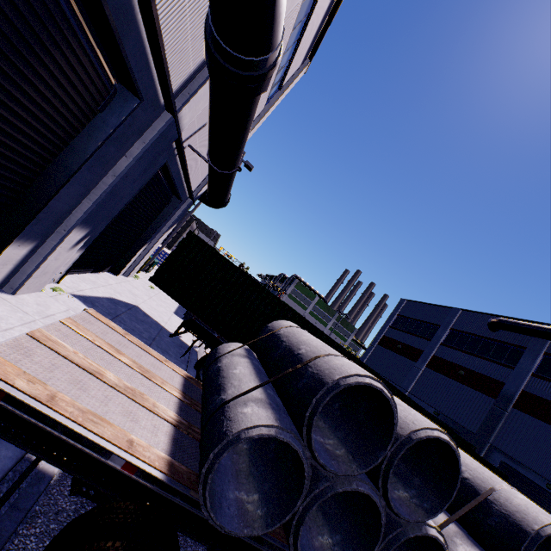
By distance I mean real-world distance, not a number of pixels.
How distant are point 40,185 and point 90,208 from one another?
44.6 inches

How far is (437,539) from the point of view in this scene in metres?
2.48

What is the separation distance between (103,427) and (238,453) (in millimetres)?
1458

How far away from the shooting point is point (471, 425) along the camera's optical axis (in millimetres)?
20812

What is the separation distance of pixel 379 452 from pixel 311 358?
946 mm

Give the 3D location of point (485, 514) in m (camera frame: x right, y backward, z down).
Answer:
(2.42, -3.17, 2.75)

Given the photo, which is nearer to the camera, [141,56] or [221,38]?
[221,38]

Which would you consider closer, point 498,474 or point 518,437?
point 498,474

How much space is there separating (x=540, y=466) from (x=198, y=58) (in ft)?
85.4

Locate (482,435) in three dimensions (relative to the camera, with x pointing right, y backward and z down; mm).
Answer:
(14785, -19672, 11404)

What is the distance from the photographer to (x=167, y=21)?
4199 millimetres

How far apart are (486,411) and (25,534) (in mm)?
26691

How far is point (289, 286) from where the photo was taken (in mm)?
77562

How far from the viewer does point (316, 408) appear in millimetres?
2164

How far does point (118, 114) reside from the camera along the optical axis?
482cm

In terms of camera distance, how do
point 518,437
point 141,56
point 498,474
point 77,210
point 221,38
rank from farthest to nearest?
point 518,437 > point 498,474 > point 77,210 > point 141,56 > point 221,38

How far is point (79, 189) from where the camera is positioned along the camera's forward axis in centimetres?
527

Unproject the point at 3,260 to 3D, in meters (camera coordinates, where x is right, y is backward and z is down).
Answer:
(-4.73, -4.78, -0.26)

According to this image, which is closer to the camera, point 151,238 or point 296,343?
point 296,343

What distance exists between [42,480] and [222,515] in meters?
2.42

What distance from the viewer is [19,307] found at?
5.22m

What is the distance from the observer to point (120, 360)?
308cm

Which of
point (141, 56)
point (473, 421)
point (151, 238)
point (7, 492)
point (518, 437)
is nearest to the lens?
point (7, 492)
